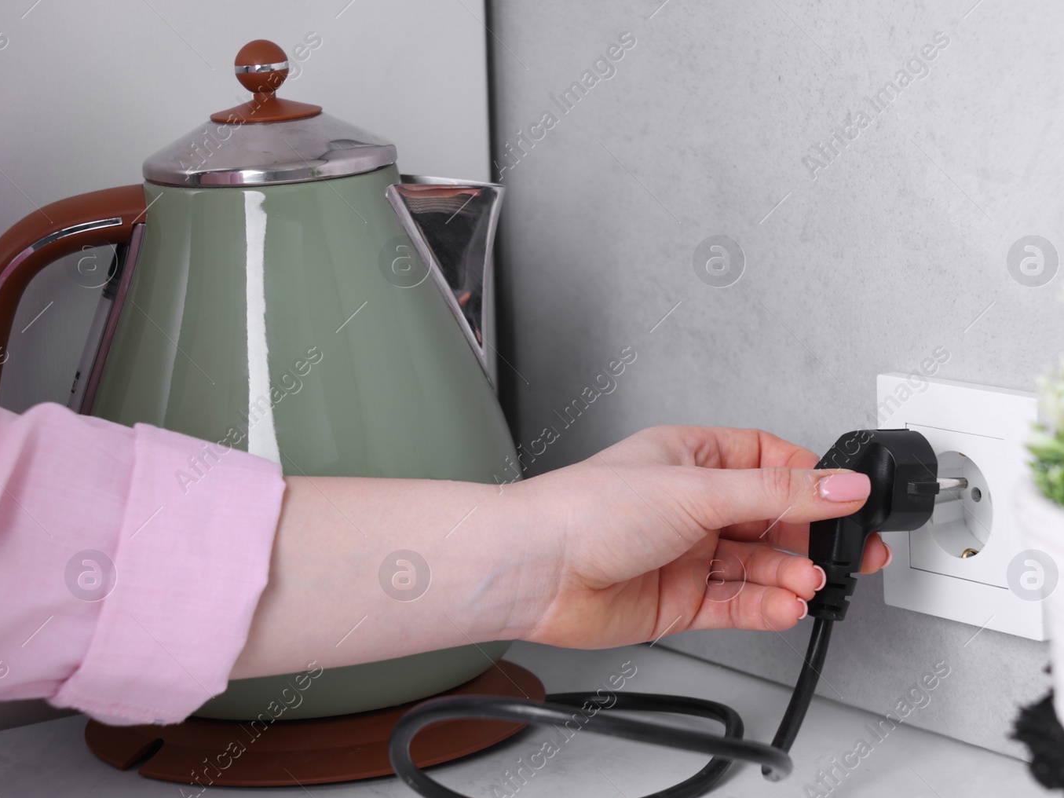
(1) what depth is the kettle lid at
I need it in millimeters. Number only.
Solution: 544
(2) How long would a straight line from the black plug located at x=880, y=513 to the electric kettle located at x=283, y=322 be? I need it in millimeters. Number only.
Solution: 218
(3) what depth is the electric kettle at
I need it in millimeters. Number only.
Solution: 535
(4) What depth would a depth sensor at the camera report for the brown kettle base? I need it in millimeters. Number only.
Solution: 547
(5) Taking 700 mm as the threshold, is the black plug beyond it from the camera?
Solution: no
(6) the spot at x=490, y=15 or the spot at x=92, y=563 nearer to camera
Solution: spot at x=92, y=563
